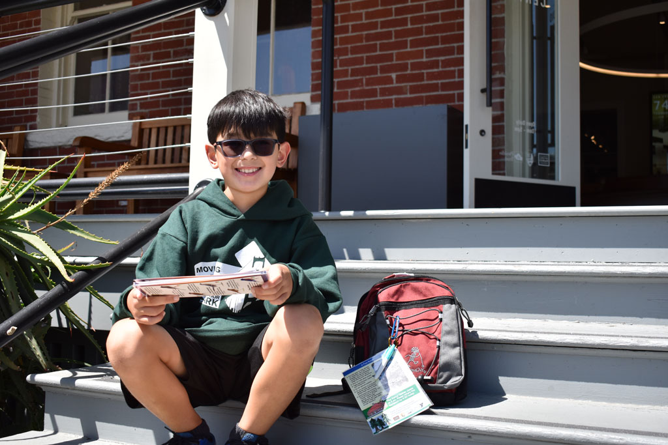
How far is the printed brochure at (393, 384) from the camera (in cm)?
152.9
